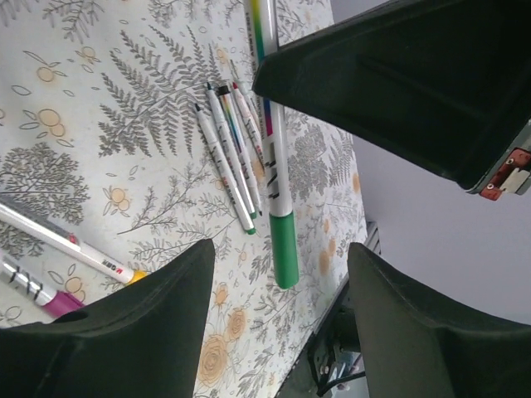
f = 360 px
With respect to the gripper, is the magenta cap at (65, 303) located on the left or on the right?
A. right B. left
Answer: B
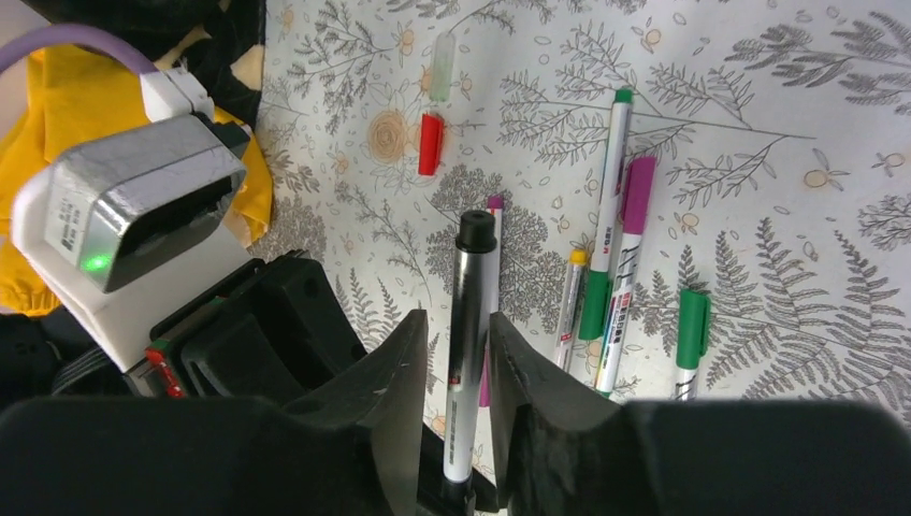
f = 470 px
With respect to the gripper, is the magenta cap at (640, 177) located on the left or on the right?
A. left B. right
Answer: B
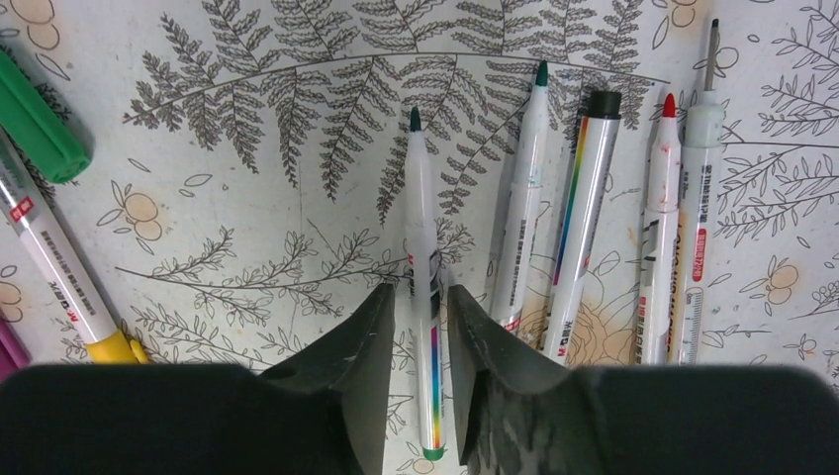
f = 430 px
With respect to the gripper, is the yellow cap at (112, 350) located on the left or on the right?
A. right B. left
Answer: B
